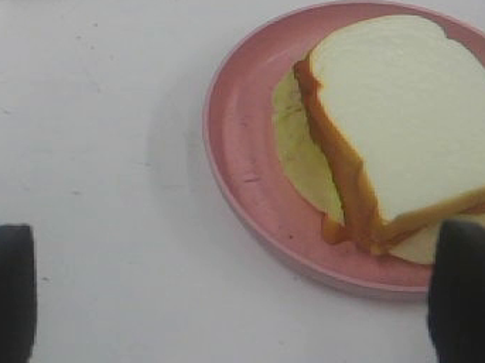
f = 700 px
How far does the hand have to reach forward to get level with the round pink plate @ (x=242, y=132)?
A: 30 cm B: 49 cm
A
With respect to the gripper, is the round pink plate @ (x=242, y=132) located on the left or on the right?
A: left B: right
B
